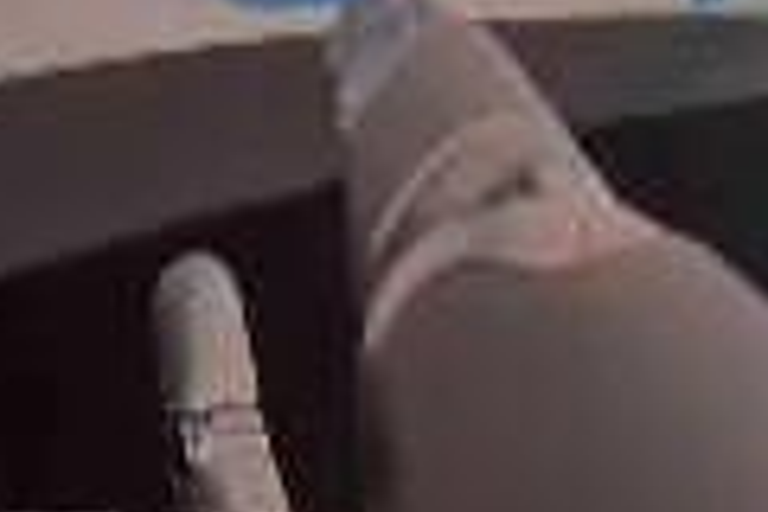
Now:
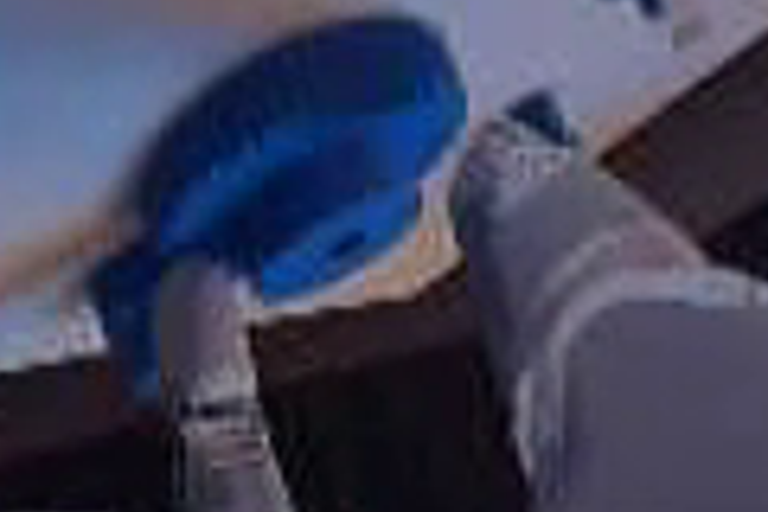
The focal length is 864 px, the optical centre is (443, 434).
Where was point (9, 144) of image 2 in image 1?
out of view
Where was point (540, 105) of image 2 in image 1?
out of view
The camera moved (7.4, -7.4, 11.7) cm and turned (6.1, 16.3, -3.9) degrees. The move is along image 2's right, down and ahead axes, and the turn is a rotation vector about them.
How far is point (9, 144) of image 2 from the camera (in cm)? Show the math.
Same point in image 1: out of view, so can't triangulate
Estimated depth ≈ 10.7 cm
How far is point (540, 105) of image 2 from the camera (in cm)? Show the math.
Same point in image 1: out of view, so can't triangulate
Estimated depth ≈ 19.9 cm
